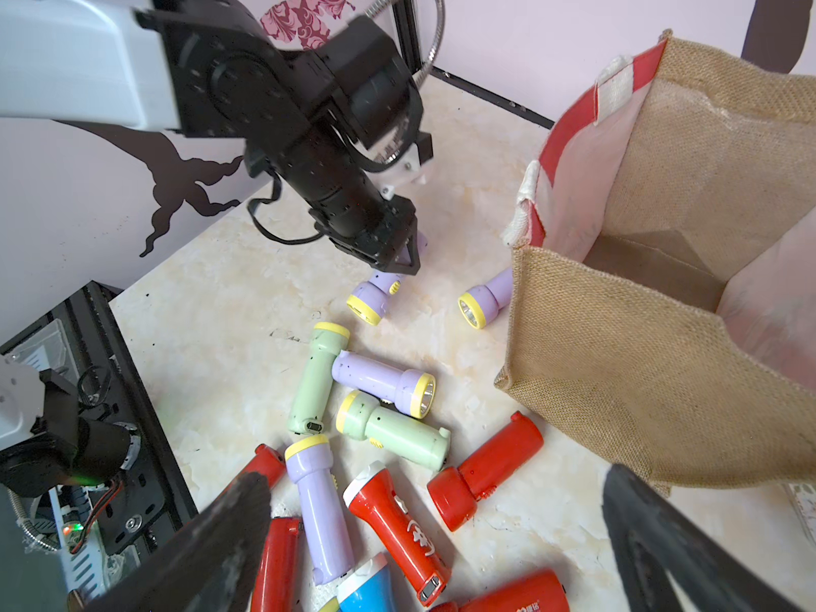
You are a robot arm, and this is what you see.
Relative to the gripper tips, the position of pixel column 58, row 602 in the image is lower.
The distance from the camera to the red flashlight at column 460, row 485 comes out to 322 mm.
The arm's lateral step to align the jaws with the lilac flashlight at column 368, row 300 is 84 mm left.
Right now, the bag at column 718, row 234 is 416 mm from the gripper tips.
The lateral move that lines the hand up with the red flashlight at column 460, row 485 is 21 mm right.
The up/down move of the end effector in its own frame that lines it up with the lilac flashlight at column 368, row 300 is 103 mm down.
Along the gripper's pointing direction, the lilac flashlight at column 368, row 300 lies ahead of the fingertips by 305 mm.
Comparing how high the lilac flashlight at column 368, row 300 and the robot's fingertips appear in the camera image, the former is higher.
